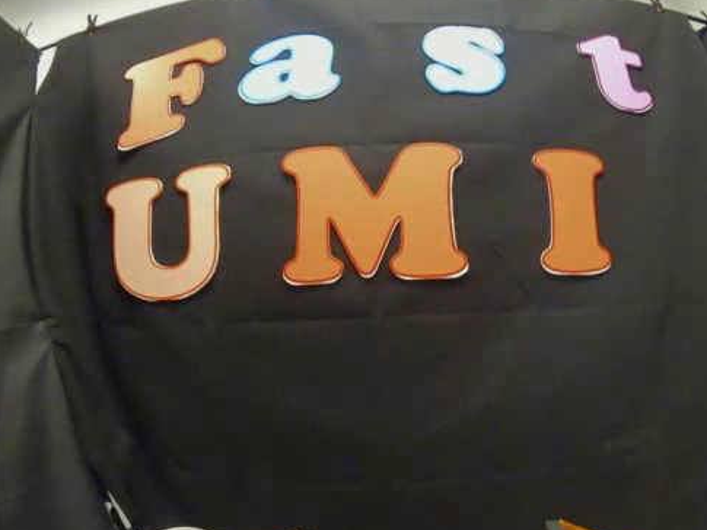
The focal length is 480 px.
Input: Give the depth of the surface at (127, 520) relative to the camera. Measure in millimeters.
Output: Approximately 975 millimetres.
Input: Guess how far the surface at (299, 309) is from the lens. Measure in millimeters.
Output: Approximately 990 millimetres.
Input: How far from the camera would you say the surface at (139, 482) is? Measure in millimeters.
Output: Approximately 1030 millimetres.
Input: Which sits in front relative to the camera, the surface at (228, 160) or the surface at (449, 465)?
Output: The surface at (449, 465).
Input: Tell me how far into the scene the surface at (166, 280) sits, measured from the camera. Measure in millimeters.
Output: Approximately 1041 millimetres.
Input: What's the z-distance of the surface at (429, 210) from the camera? Measure in millimeters.
Output: Approximately 1008 millimetres.
Input: How far apart are the surface at (166, 280) and the surface at (228, 160) in real space, point to point? Measure in millimeters.
Output: Approximately 341 millimetres.
